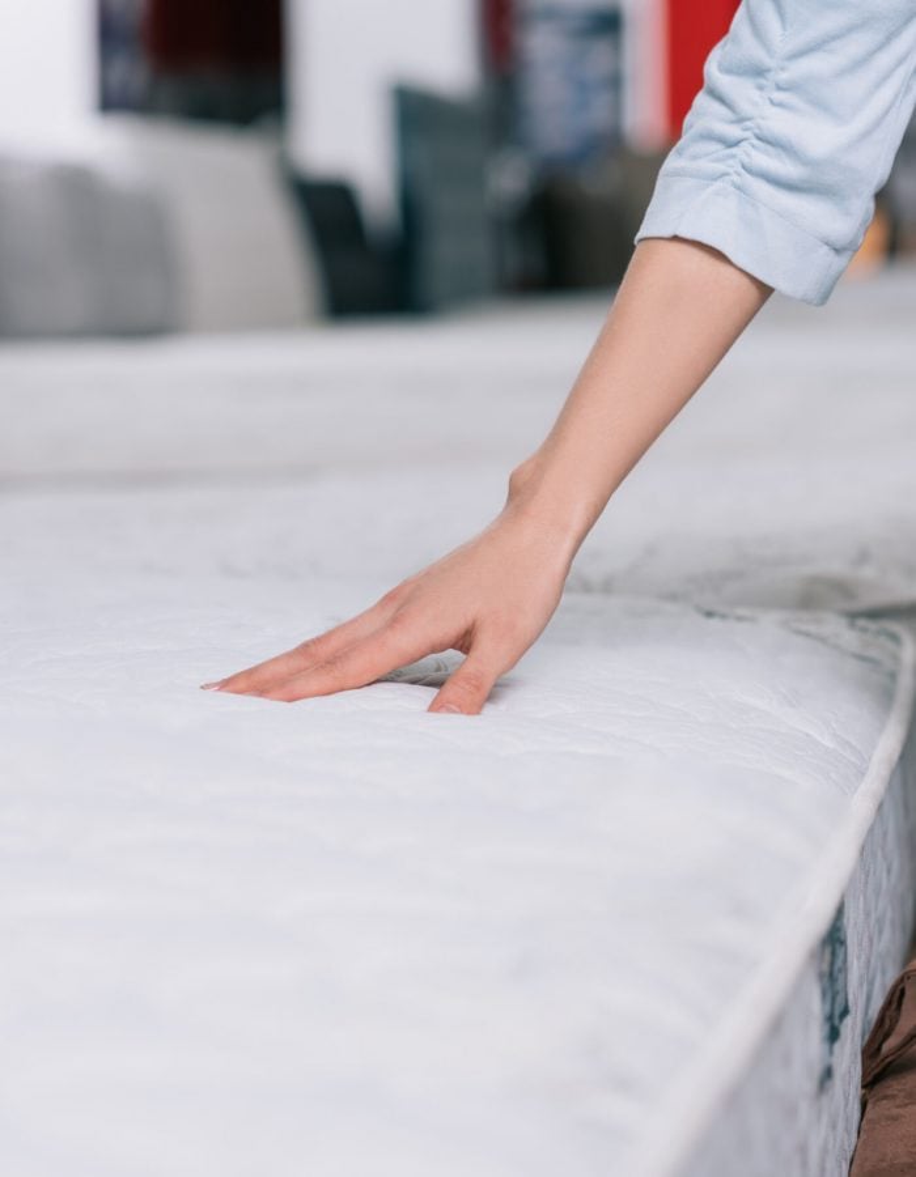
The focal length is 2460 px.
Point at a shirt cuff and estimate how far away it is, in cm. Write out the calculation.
Position in the image: (743, 234)
Edges: (654, 190), (838, 279)
Apparent size = √((838 − 654)² + (279 − 190)²) = 204 px
Real size ≈ 8.8 cm
Depth = focal length × real size / apparent size = 2460 × 8.8 / 204 = 106.1 cm
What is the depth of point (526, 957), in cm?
78.2
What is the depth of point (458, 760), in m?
0.915
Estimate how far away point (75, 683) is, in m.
0.998
